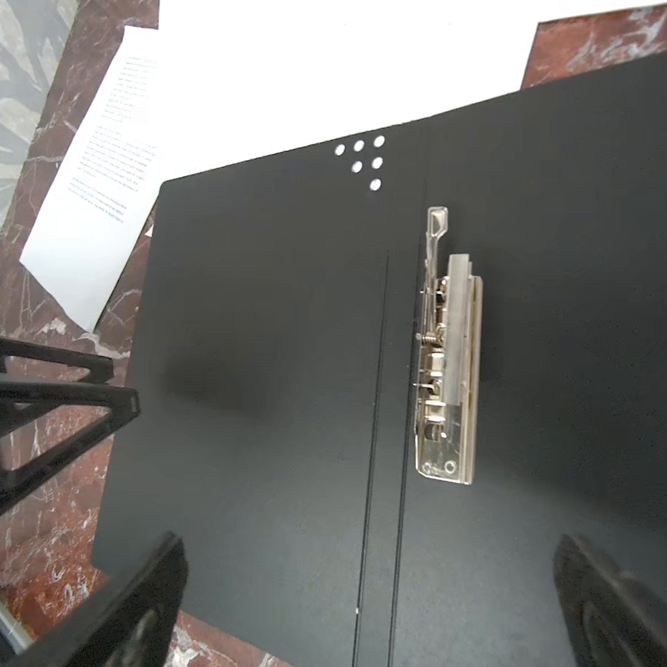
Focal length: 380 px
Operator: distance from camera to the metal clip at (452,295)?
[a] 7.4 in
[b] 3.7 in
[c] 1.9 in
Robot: a
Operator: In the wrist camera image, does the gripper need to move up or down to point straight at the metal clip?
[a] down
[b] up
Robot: b
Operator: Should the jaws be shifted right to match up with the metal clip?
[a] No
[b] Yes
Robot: b
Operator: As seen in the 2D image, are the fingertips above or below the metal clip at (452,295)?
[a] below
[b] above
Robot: a
